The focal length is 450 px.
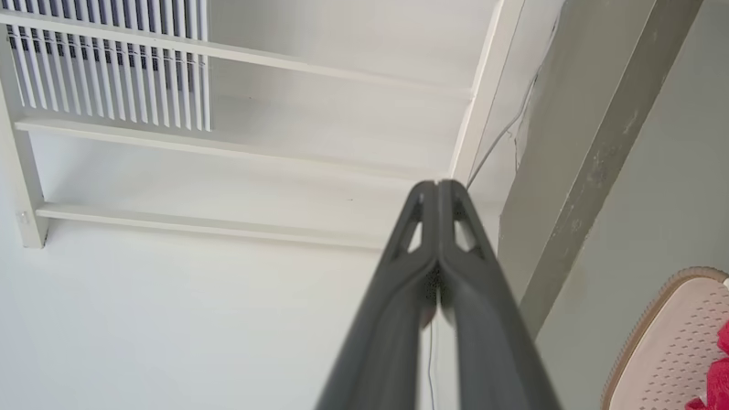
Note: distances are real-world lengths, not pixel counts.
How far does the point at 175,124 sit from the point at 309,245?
37.4cm

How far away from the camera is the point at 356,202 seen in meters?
1.066

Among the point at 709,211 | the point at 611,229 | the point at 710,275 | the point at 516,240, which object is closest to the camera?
the point at 710,275

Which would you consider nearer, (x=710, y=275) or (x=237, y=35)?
(x=710, y=275)

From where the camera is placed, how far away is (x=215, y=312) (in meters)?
1.003

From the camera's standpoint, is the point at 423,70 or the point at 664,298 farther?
the point at 423,70

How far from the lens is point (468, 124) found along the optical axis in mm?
824

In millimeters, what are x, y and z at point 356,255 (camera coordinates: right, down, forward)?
(-11, 113, 1047)

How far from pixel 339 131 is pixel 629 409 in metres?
0.812

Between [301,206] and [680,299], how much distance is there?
30.83 inches

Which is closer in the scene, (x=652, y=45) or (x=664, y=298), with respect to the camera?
(x=664, y=298)

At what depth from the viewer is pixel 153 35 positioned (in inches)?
30.00

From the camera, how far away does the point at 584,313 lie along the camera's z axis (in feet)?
2.609

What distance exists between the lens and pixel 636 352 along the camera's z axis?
0.466 metres

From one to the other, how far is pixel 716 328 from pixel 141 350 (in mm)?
986

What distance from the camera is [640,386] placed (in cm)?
49.0

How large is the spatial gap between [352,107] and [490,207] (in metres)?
0.415

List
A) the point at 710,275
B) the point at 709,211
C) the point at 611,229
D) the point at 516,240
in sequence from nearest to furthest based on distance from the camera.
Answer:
the point at 710,275, the point at 709,211, the point at 611,229, the point at 516,240

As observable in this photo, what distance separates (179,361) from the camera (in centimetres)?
98.2

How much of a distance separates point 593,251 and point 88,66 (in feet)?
3.242

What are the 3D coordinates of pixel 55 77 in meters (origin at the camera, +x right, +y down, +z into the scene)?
(-0.573, -0.240, 0.880)

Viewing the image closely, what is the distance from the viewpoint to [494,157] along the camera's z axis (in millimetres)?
1092

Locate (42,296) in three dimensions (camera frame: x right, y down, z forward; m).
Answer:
(-0.631, 0.179, 0.979)
